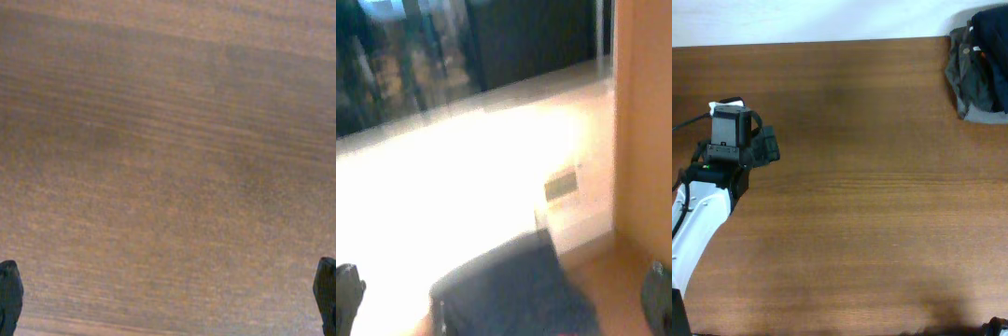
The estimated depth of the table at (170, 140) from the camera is 9.8 in.
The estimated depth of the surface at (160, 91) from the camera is 10.4 in.
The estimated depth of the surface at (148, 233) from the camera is 8.9 in.
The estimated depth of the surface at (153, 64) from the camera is 10.7 in.
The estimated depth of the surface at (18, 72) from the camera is 10.5 in.
